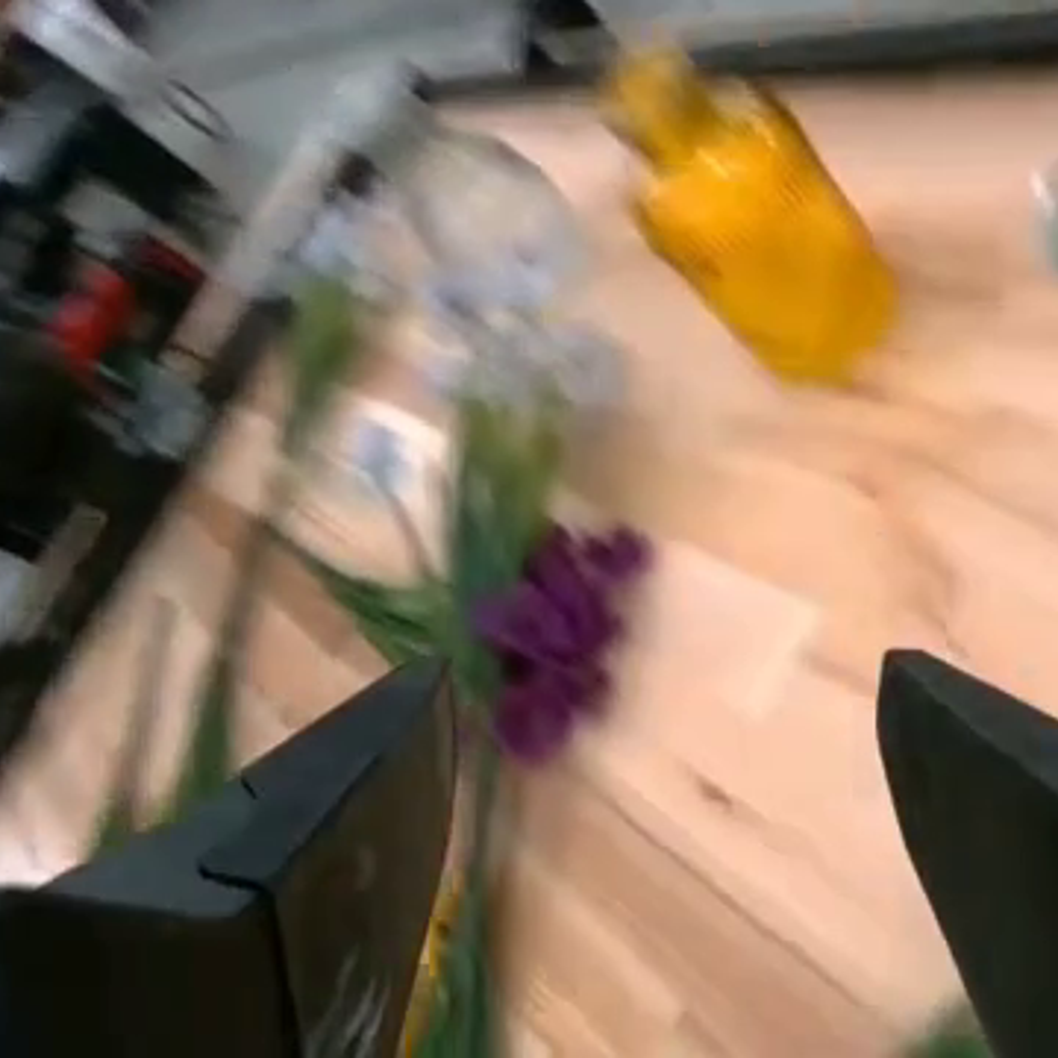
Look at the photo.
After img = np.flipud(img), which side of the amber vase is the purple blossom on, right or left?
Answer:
left
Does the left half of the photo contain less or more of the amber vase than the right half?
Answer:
less
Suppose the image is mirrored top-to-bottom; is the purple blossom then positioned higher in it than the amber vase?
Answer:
yes
